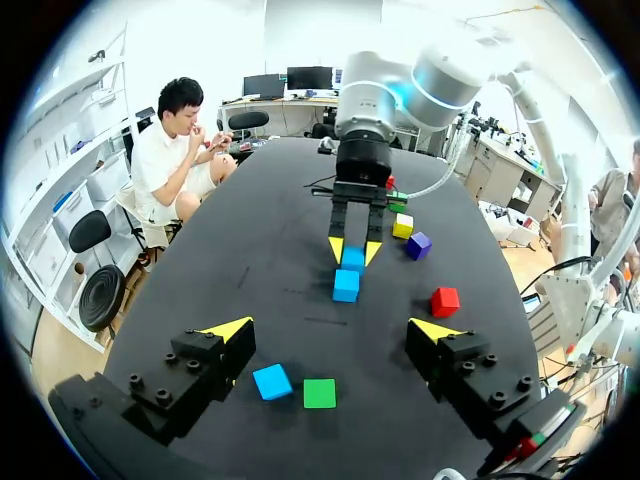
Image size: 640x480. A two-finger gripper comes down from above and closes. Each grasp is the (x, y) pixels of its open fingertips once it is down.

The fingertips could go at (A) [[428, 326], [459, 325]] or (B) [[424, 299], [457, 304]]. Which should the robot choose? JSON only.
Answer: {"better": "B", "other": "misses"}

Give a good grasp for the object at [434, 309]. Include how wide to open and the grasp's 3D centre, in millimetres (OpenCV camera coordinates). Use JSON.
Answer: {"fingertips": [[420, 306], [460, 305]], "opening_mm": 70, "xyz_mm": [159, 87, 259]}

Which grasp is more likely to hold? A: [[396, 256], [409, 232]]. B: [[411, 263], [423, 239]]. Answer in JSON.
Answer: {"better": "B", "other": "slips"}

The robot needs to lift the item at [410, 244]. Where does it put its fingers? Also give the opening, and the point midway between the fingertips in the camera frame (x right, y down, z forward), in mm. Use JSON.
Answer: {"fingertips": [[396, 238], [435, 263]], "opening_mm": 80, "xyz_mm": [145, 10, 333]}

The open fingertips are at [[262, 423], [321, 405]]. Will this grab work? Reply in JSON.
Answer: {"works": false, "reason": "misses"}

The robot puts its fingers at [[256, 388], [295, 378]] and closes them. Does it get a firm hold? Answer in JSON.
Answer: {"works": true}

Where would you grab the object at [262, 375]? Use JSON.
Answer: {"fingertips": [[254, 391], [296, 375]]}

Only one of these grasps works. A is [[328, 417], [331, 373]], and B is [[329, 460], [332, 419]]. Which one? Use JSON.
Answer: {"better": "A", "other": "misses"}

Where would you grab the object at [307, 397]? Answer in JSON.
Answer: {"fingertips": [[319, 426], [325, 362]]}

